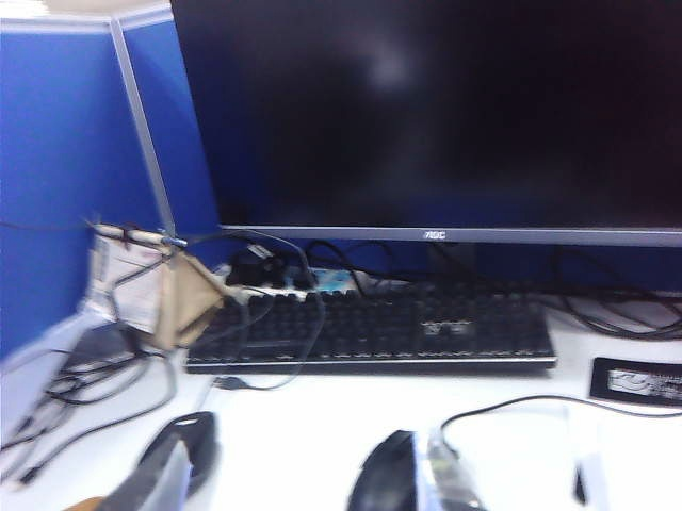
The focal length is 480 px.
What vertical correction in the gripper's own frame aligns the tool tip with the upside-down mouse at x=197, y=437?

down: 29.1 cm

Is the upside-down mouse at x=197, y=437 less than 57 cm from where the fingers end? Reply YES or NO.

YES

